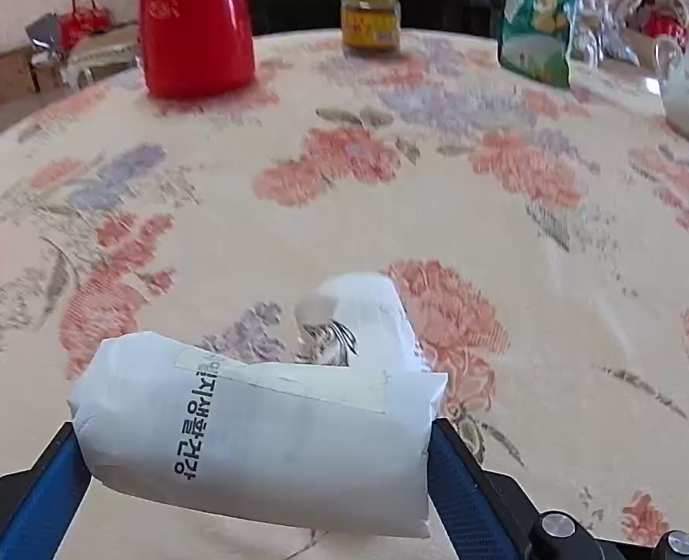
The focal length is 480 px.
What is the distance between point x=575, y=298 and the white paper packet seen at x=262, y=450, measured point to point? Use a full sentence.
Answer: The distance separating point x=575, y=298 and the white paper packet seen at x=262, y=450 is roughly 24.5 centimetres.
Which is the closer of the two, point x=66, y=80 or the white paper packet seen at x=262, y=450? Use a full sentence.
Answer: Of the two, point x=66, y=80 and the white paper packet seen at x=262, y=450, the one nearest the camera is the white paper packet seen at x=262, y=450.
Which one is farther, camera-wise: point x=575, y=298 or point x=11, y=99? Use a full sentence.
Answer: Between point x=11, y=99 and point x=575, y=298, the one that lies farther from the camera is point x=11, y=99.
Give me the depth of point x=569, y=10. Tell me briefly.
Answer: The distance between the lens and point x=569, y=10 is 55.7 centimetres.
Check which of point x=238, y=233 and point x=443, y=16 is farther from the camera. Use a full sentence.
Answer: Of point x=238, y=233 and point x=443, y=16, the one farther from the camera is point x=443, y=16.
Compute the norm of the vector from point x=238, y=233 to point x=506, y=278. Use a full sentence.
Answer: In the real scene, point x=238, y=233 and point x=506, y=278 are separated by 17.5 centimetres, point to point.
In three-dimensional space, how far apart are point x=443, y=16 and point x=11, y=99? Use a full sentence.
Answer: The segment joining point x=443, y=16 and point x=11, y=99 has a length of 323.7 centimetres.
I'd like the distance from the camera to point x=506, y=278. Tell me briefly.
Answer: The photo places point x=506, y=278 at a depth of 28.8 centimetres.
